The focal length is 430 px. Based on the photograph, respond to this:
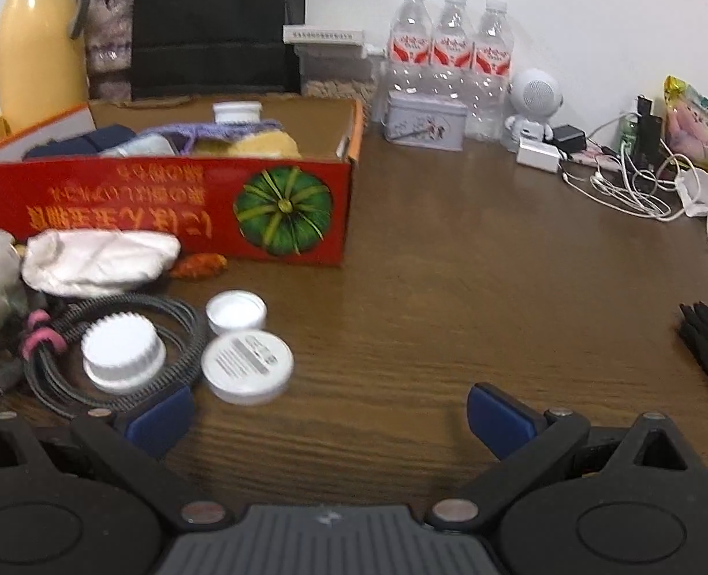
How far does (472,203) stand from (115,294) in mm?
314

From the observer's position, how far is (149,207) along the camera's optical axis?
0.249 meters

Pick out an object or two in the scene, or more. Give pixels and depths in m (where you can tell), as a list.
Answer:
- worktop (448, 299): 0.256 m
- coiled braided cable (191, 342)

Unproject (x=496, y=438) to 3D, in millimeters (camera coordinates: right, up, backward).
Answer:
(42, -44, -116)

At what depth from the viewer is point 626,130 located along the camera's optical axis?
1.899ft

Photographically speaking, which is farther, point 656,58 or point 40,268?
point 656,58

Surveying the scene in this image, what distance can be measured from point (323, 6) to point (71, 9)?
37.9cm

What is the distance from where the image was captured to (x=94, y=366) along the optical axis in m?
0.164

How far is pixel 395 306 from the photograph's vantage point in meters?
0.245

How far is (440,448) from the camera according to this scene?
0.167m

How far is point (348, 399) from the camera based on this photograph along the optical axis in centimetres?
18.6

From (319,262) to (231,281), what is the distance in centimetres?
5.6

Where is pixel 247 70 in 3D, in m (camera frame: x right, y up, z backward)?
(-0.145, 0.301, -0.531)

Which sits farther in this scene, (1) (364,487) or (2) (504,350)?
(2) (504,350)

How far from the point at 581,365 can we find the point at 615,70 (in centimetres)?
61.2

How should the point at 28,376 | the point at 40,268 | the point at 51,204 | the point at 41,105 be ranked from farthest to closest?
the point at 41,105
the point at 51,204
the point at 40,268
the point at 28,376

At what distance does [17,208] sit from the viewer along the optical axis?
247 millimetres

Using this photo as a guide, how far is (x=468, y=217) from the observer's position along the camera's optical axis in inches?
14.32
